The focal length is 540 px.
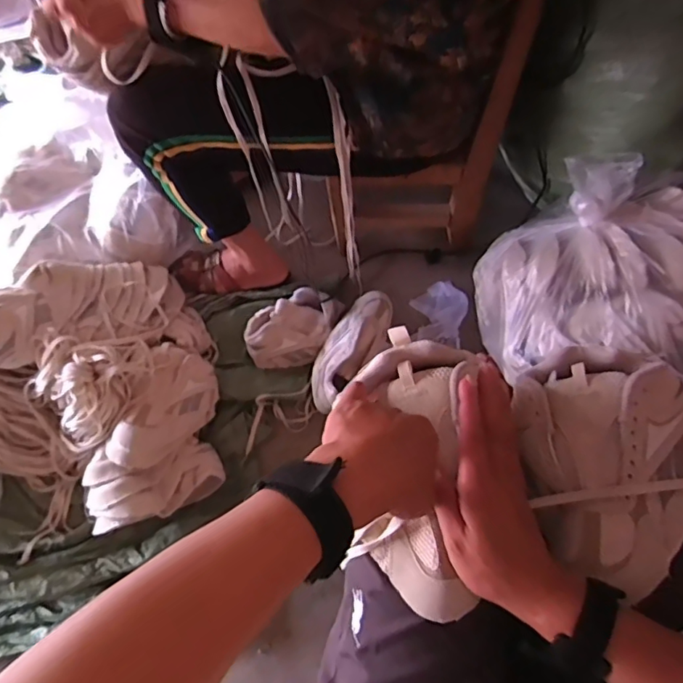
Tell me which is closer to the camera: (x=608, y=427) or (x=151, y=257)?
(x=608, y=427)

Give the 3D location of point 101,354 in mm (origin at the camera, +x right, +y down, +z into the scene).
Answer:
(-369, 20, 833)

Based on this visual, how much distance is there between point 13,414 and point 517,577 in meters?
0.89

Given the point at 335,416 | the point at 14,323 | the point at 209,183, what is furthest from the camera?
the point at 209,183

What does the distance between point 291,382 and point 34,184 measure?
67.2 centimetres

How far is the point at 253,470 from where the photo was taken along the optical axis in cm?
97.1

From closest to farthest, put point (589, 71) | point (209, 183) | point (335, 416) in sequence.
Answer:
point (335, 416)
point (589, 71)
point (209, 183)

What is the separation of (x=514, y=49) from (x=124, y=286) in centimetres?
75.1

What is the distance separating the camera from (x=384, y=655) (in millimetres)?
424

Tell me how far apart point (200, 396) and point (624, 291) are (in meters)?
0.68

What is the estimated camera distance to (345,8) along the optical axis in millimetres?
528

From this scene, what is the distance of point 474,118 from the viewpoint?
0.80 meters

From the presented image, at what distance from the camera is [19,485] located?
3.170 ft

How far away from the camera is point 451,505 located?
1.341ft

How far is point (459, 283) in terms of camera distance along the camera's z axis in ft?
3.69

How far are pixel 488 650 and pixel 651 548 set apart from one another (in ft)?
0.50

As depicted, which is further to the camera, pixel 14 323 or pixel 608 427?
pixel 14 323

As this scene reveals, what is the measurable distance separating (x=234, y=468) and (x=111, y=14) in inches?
27.36

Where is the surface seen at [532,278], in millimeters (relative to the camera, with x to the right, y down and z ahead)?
(284, -94, 796)

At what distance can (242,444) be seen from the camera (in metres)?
0.97

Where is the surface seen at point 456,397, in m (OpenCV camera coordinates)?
(0.093, 0.045, 0.431)

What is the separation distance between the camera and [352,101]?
73.0 cm

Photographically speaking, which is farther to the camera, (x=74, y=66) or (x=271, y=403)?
(x=271, y=403)
